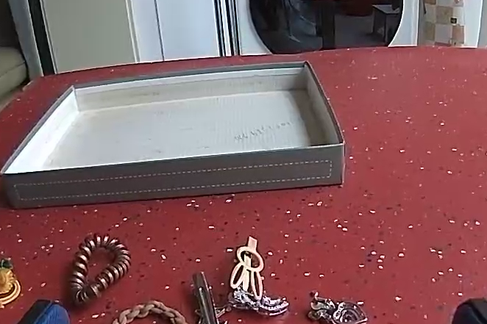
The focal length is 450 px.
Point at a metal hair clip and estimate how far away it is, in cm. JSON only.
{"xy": [342, 315], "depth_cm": 24.4}
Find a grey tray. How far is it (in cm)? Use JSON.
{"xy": [215, 129], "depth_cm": 45.4}
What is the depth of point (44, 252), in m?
0.313
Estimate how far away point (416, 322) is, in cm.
23.9
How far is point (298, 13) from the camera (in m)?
1.390
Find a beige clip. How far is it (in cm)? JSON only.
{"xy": [248, 275], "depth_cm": 26.6}
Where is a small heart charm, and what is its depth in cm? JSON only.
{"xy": [84, 292], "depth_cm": 25.8}
